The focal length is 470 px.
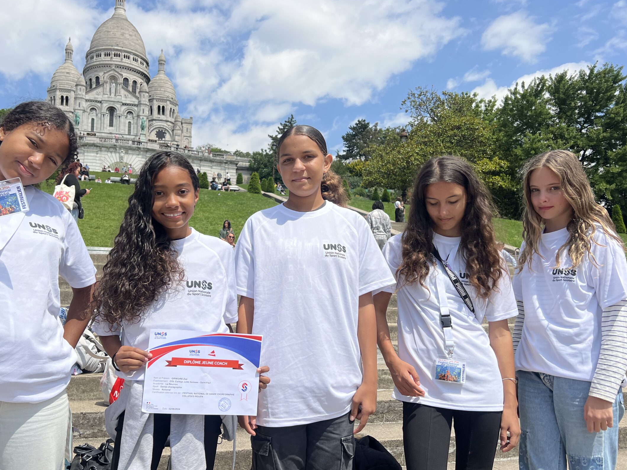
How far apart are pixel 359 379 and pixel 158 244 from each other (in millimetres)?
1090

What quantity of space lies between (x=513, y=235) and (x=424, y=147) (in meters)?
5.91

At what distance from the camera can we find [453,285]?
7.69ft

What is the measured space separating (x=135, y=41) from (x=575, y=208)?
281ft

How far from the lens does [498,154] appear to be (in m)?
29.2

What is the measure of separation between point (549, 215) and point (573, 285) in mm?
378

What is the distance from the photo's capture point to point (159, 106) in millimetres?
71689

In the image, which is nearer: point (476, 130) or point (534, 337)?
point (534, 337)

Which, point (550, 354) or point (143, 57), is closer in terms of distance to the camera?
point (550, 354)

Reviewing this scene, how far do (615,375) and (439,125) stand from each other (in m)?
21.9

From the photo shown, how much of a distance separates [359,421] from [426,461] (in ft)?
1.19

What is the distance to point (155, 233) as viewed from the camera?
7.04 ft

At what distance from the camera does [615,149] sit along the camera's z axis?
27633mm

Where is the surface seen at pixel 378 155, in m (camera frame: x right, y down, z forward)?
(3.42, -4.21, 25.07)

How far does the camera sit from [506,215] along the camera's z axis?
1160 inches

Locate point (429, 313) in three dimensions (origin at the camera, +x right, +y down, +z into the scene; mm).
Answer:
(556, 379, 2296)

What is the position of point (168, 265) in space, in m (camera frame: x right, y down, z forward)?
(-0.64, 0.13, 2.04)

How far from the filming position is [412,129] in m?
24.8

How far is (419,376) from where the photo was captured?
2.26 m

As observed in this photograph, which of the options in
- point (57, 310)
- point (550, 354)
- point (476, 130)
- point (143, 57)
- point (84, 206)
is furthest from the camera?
point (143, 57)

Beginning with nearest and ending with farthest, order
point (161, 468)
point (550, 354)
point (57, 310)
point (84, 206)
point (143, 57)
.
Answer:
point (57, 310) < point (550, 354) < point (161, 468) < point (84, 206) < point (143, 57)

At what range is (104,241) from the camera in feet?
38.1
